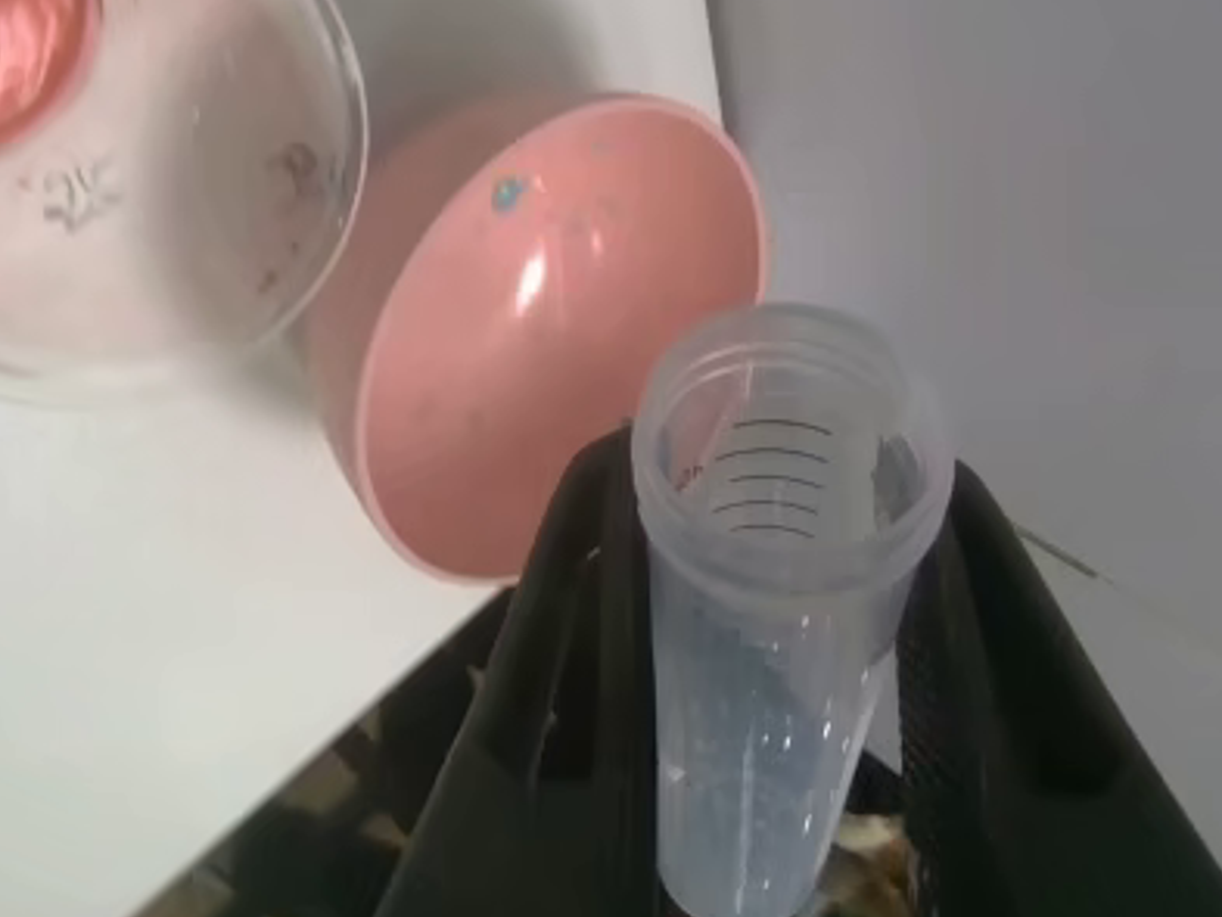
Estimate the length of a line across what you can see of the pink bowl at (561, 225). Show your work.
True size ~ 12.7 cm
Edges: (352, 481), (679, 106)
Size in pixels = sqrt((679 - 352)**2 + (481 - 106)**2) = 498 px
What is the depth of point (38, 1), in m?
0.209
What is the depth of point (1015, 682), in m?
0.090
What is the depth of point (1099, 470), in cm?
36.8
